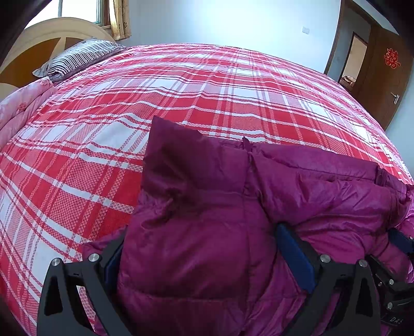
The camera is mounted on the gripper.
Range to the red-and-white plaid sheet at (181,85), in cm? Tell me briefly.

Depth: 26.5 cm.

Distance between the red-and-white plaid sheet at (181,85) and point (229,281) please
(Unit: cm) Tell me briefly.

Around 30.9 cm, point to point.

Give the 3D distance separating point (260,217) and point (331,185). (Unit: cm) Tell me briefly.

Estimated: 6.6 cm.

